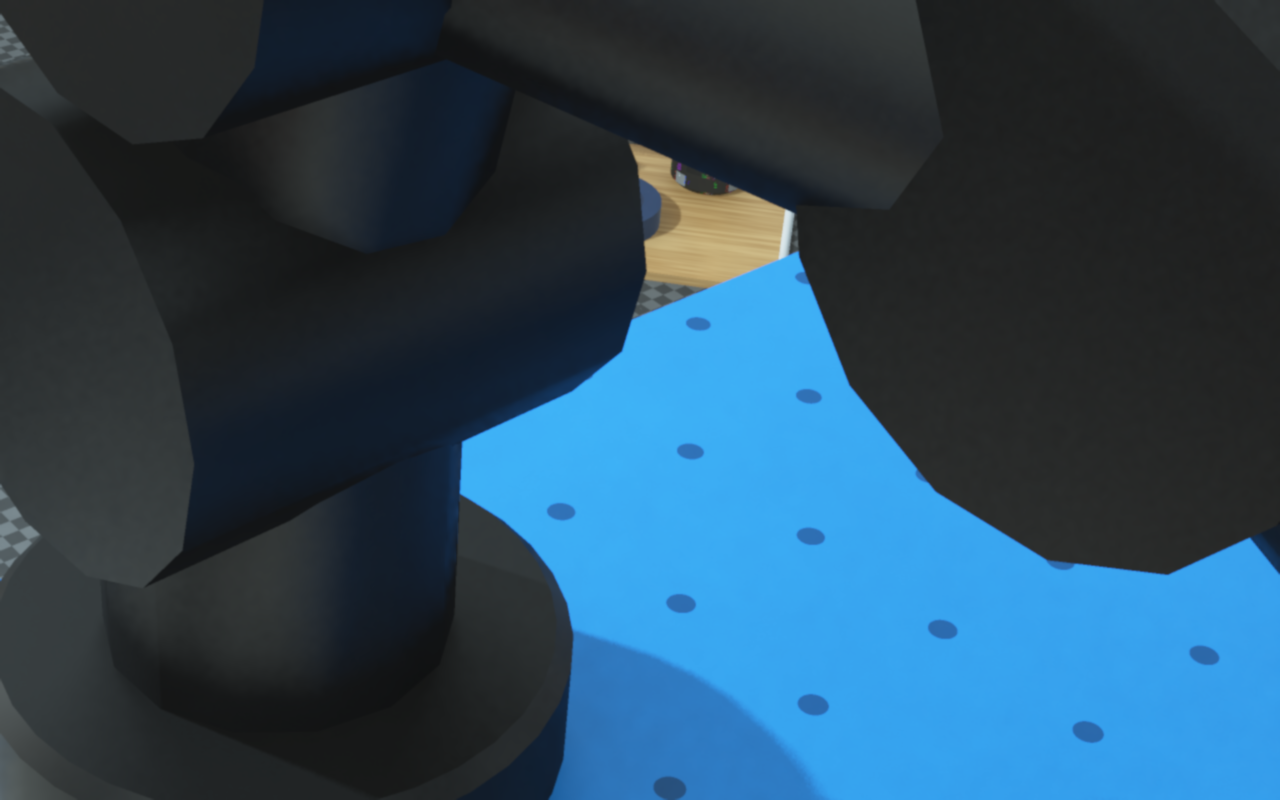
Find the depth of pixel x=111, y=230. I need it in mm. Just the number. 374
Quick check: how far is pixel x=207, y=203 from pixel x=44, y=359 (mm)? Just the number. 53
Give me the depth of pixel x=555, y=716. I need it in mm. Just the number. 484
